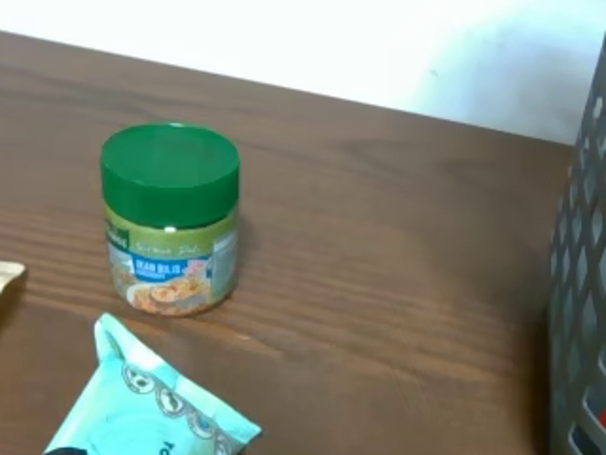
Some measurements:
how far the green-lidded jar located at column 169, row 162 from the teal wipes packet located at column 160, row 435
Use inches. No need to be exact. 5 inches.
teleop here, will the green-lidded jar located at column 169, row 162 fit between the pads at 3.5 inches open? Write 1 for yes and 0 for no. 1
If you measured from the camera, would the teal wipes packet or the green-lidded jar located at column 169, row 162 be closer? The teal wipes packet.
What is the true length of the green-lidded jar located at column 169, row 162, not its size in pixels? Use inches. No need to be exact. 4 inches.
